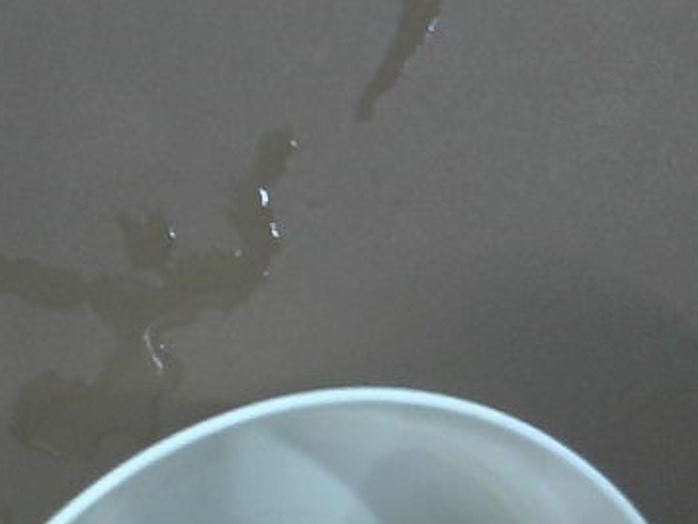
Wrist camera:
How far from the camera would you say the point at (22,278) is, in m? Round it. Around 0.16 m.
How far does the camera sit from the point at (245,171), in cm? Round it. Looks like 17 cm.
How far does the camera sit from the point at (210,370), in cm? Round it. The point at (210,370) sits about 17 cm away.
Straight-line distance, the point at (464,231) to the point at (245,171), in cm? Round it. About 4 cm, straight-line.
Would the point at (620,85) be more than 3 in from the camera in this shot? yes
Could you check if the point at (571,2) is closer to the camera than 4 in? no
